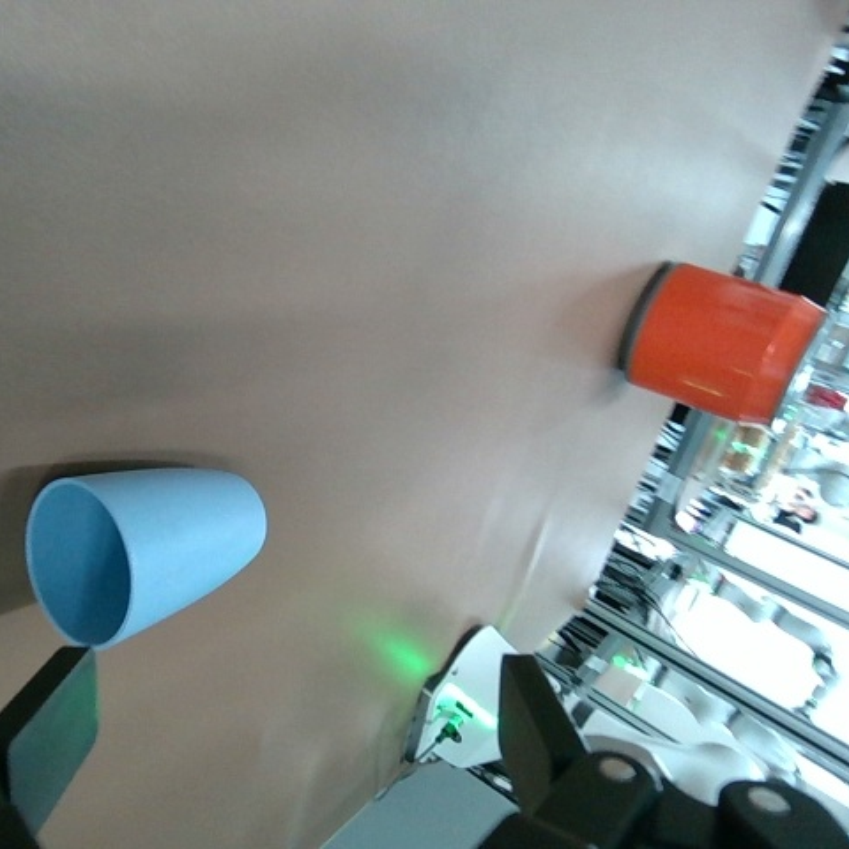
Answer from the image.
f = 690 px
From the camera's view, which side of the small light blue cup located at (114, 582) faces away from the orange can located at (715, 344), right or left, so a sideways reach there won't hit the orange can located at (715, 344)?
left
Pushing the orange can located at (715, 344) away from the small light blue cup located at (114, 582): left or right, camera view?
right
Starting at the camera, which would the arm touch after the shorter straight move, the small light blue cup located at (114, 582) or the orange can located at (715, 344)?
the small light blue cup
A scanner reads this picture one horizontal line at a time, beginning with the top line. Which of the orange can located at (715, 344) or the small light blue cup located at (114, 582) does it reach first?
the orange can
With the orange can located at (715, 344) in the right hand and the small light blue cup located at (114, 582) in the left, each pinched across its width, which hand has the larger gap between its fingers, right arm or left arm?
right arm
Scanned at equal distance, which of the small light blue cup located at (114, 582) or the orange can located at (715, 344) would fill fewer pixels of a time-of-flight sensor's image?
the small light blue cup
